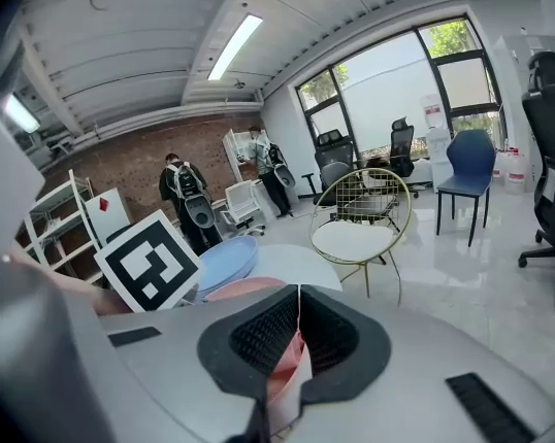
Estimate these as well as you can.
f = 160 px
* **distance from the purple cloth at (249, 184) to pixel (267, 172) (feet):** No purple cloth in this image
* **line length pixel (219, 87) to pixel (181, 230) (feet):** 8.9
